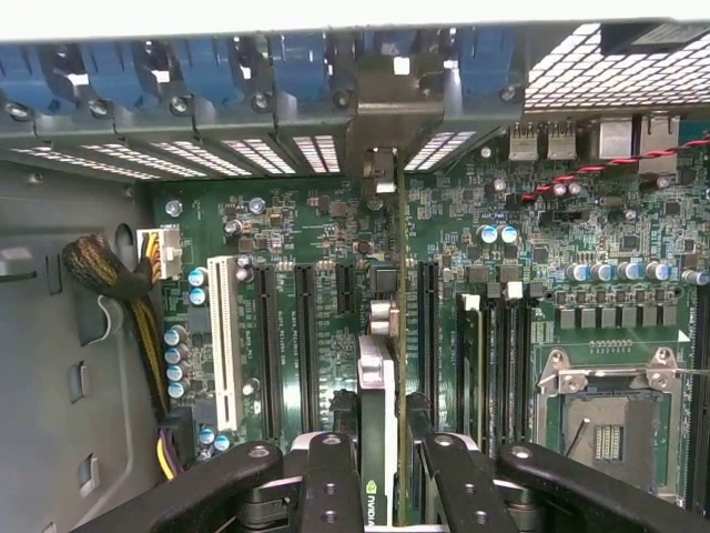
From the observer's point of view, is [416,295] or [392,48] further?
[416,295]

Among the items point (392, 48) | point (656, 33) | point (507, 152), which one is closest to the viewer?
point (656, 33)

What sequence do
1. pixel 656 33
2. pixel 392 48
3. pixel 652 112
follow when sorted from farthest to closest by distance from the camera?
pixel 652 112
pixel 392 48
pixel 656 33

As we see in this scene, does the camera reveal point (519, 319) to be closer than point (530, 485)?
No

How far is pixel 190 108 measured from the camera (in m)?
0.108

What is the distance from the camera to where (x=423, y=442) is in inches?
4.30

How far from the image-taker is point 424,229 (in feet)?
0.721

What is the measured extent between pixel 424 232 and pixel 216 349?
117mm

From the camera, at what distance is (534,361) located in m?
0.226

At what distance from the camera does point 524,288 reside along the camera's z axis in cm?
21.9

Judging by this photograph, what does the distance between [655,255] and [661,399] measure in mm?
75

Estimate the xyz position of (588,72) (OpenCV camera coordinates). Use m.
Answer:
(0.074, -0.063, 0.136)

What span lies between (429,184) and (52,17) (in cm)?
17.3

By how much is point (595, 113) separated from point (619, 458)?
0.177 meters

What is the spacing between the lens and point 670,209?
21.8 centimetres

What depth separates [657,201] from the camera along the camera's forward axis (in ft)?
0.717

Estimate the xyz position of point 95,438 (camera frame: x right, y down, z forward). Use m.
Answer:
(-0.107, 0.069, 0.178)

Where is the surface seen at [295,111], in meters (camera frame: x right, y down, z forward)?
(-0.015, -0.040, 0.110)

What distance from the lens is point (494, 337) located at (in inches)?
8.77

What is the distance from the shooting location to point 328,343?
225 millimetres

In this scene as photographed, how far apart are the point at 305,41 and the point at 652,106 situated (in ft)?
0.514

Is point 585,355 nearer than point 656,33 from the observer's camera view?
No

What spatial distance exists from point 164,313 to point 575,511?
7.80 inches
